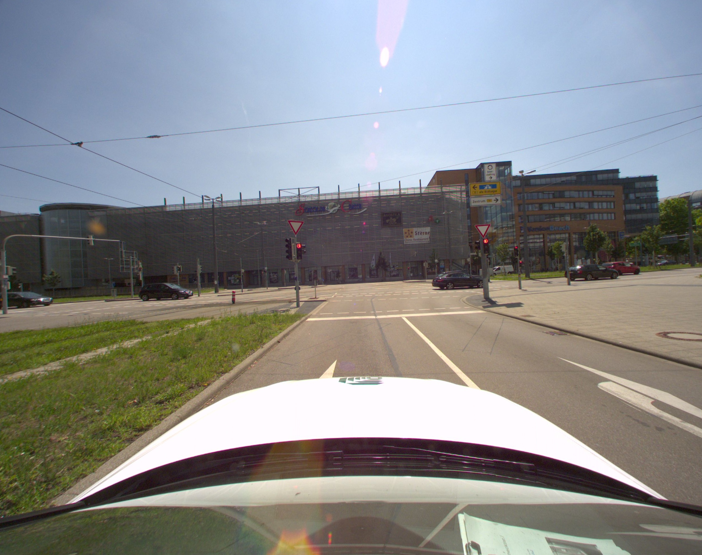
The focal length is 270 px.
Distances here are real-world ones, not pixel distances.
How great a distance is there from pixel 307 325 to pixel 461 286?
56.8 feet

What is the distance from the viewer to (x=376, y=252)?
68.8 metres

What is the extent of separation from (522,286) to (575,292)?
8.03m

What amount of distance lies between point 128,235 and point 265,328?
90.2 m

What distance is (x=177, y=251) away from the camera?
73.1 meters

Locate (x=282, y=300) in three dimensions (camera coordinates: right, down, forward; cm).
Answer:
(-466, 154, 1844)

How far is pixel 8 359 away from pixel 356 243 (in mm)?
64930

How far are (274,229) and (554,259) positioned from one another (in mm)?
69396

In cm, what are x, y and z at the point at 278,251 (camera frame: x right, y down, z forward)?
(-1899, -686, 7078)

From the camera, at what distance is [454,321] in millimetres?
8265

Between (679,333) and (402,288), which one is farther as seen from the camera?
(402,288)

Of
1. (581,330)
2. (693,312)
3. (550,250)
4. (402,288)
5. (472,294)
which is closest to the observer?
(581,330)

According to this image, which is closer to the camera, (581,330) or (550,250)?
(581,330)

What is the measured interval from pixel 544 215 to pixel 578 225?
10.3 m

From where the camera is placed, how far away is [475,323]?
7.91 metres

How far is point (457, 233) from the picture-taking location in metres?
67.2

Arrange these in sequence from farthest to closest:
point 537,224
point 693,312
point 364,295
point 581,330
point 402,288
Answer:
1. point 537,224
2. point 402,288
3. point 364,295
4. point 693,312
5. point 581,330

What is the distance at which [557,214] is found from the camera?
7163cm

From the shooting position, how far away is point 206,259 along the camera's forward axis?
72549 millimetres

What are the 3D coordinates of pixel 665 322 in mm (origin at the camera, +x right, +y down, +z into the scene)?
(7478, 1047, 6157)

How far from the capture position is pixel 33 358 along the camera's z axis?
18.1ft

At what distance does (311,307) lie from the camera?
13.2 m

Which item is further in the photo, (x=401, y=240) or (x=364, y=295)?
(x=401, y=240)
